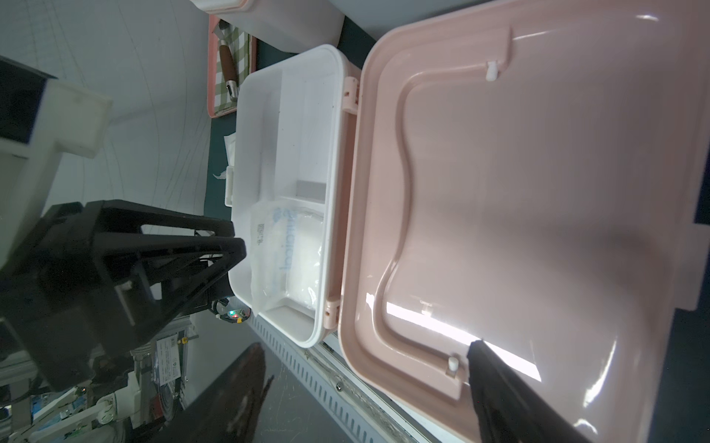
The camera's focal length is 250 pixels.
The surface at (x=385, y=356) is it farther from camera than the surface at (x=508, y=67)? Write 1 for yes and 0 for no.
1
The surface at (x=558, y=349) is it farther from camera than the surface at (x=648, y=96)? Write 1 for yes and 0 for no.
1
The surface at (x=301, y=286) is it farther from camera than the surface at (x=564, y=336)? Write 1 for yes and 0 for no.
1
